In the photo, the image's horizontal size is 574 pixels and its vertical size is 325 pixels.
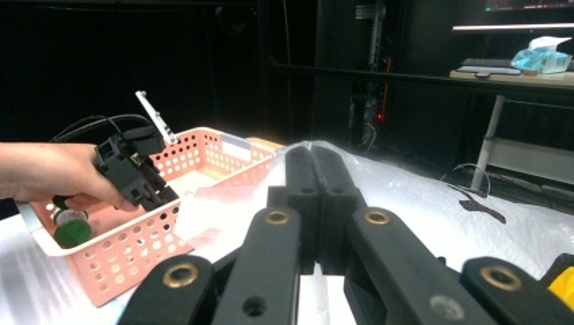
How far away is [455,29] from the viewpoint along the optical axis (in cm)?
141.2

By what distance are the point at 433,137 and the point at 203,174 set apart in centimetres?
160.1

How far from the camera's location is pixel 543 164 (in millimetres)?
1426

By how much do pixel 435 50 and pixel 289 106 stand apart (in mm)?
925

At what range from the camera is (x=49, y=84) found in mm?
986

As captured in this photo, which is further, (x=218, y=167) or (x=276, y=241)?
(x=218, y=167)

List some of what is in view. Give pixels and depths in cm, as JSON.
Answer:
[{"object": "small green-capped bottle", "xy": [72, 228], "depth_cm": 37.2}]

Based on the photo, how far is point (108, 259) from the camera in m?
0.290

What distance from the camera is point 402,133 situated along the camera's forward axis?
76.45 inches

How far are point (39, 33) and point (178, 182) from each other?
32.99 inches

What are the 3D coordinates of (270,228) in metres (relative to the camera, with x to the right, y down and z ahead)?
(-0.004, 0.015, 0.069)

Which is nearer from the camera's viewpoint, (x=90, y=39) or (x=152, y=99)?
(x=90, y=39)

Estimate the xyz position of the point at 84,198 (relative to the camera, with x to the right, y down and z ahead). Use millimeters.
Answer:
(-252, 45, 365)

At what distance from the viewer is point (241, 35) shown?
4.952 ft

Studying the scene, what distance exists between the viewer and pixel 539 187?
1.504 metres

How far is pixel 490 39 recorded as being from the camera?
58.17 inches

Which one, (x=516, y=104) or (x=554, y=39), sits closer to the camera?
(x=554, y=39)

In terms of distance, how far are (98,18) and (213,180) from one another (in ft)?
2.996
